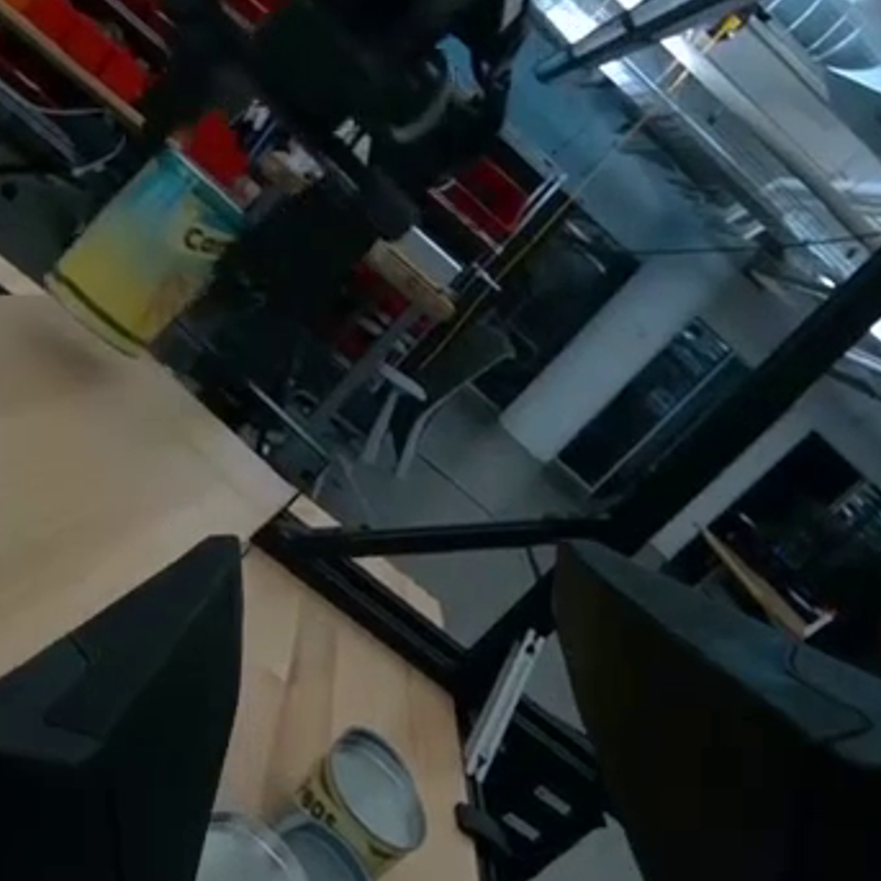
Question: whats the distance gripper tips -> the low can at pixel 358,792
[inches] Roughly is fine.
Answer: 18 inches.

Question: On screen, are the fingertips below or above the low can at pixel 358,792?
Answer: Above.

